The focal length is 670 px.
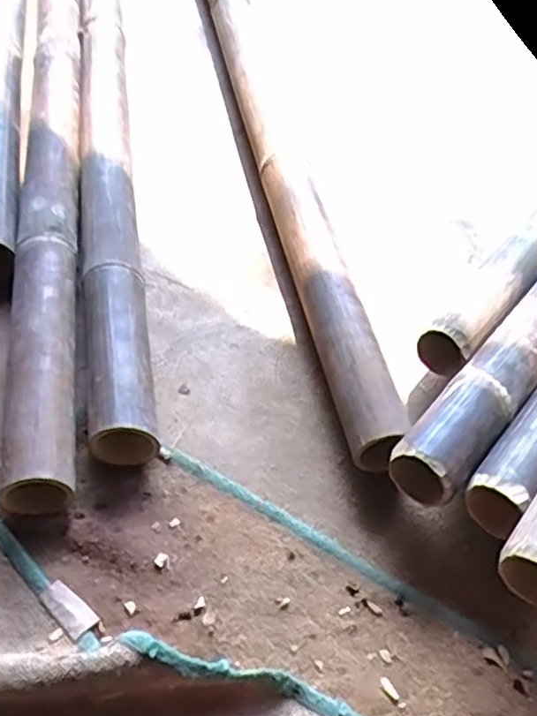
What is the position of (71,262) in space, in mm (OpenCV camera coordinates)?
(-206, -97, 742)

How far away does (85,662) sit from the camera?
46.7cm

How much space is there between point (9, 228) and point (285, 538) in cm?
45.7

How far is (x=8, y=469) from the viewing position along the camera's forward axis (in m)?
0.568

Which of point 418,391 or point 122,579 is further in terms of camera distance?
point 418,391

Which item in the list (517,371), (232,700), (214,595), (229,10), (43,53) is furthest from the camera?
(229,10)

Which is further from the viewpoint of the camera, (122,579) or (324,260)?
(324,260)

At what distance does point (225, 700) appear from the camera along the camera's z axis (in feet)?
1.611

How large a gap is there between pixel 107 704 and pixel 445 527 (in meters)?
0.323

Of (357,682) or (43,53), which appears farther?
(43,53)

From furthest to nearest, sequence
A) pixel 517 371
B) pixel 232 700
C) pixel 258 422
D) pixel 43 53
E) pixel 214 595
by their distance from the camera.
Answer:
1. pixel 43 53
2. pixel 258 422
3. pixel 517 371
4. pixel 214 595
5. pixel 232 700

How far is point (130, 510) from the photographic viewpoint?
60.4 centimetres

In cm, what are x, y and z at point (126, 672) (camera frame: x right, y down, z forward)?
(-10.0, 22.3, 46.6)

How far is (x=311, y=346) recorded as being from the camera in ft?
2.384

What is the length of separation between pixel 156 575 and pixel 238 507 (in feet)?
0.310

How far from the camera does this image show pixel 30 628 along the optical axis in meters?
0.534

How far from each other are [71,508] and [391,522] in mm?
287

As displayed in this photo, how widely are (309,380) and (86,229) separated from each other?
302 millimetres

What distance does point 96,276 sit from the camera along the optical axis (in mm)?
718

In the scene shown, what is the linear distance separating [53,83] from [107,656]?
755 millimetres

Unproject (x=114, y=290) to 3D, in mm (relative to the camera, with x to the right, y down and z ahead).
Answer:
(-152, -65, 696)

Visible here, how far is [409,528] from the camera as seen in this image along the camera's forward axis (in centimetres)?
60.3

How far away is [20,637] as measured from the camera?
20.85 inches
